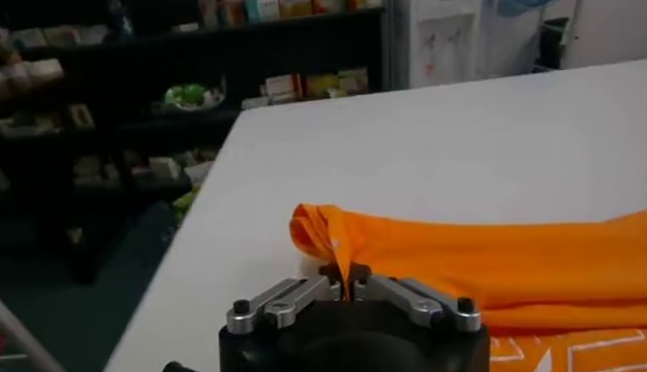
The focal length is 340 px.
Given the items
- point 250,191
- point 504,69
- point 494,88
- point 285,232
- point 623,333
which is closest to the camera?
point 623,333

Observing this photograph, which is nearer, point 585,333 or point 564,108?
point 585,333

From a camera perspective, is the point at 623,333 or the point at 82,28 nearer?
the point at 623,333

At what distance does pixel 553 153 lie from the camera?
0.361 metres

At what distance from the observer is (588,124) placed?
1.337ft

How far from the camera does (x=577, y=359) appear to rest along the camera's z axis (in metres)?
0.179

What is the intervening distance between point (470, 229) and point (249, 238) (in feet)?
0.612

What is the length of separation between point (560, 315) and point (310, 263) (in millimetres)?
169

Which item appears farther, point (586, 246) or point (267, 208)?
point (267, 208)

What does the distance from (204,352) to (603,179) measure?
14.50 inches

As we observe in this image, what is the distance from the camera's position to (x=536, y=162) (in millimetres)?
351

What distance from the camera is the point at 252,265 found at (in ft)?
0.905

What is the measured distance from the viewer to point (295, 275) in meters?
0.260

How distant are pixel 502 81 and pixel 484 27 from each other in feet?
4.408

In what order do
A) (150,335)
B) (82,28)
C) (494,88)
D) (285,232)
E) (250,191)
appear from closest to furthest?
1. (150,335)
2. (285,232)
3. (250,191)
4. (494,88)
5. (82,28)

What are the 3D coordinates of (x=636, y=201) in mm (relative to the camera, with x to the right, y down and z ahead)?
(264, 13, 280)

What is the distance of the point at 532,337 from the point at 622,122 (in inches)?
14.06

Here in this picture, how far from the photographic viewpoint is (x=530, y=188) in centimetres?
31.5

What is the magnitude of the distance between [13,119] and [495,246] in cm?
245.9

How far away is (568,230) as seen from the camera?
0.821 ft

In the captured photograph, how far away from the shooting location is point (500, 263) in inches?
10.16

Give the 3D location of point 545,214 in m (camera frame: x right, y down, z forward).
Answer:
(0.186, 0.024, 0.280)

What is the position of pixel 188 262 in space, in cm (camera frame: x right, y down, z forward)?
(-11.6, 6.5, 28.8)
